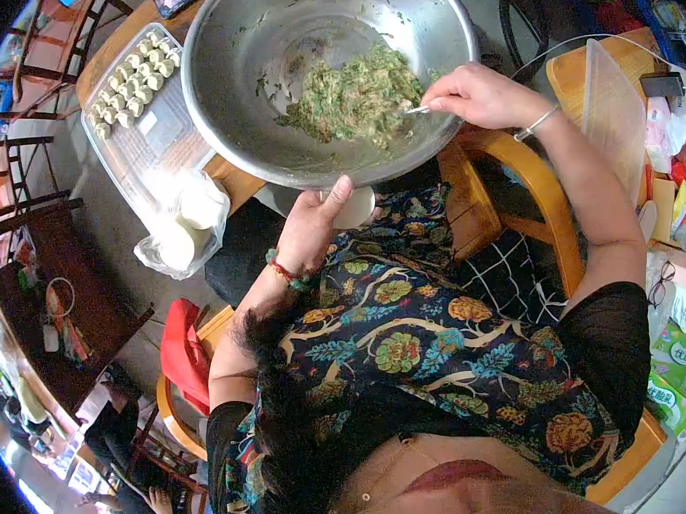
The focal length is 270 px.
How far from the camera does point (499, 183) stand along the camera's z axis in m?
0.596

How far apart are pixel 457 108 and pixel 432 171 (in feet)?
0.769

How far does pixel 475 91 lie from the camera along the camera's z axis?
0.203 metres

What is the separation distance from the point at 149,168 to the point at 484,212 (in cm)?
74.4

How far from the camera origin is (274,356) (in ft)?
0.790

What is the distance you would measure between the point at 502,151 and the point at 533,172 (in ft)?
0.262

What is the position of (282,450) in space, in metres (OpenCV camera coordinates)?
(-0.051, 0.153, 0.173)

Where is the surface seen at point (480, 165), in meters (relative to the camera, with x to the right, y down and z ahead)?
(0.334, -0.225, 0.584)

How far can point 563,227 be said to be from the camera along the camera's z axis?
0.429m

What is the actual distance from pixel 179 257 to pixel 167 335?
0.451 m

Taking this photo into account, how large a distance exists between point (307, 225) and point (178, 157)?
0.991ft

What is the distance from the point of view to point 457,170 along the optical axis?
58.0 cm

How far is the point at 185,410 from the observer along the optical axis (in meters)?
0.611

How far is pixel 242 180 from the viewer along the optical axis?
42.2 centimetres

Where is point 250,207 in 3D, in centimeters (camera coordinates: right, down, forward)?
(-20.5, -10.7, 57.0)

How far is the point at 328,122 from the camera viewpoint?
38.4cm

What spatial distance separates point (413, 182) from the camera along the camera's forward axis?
0.451 meters
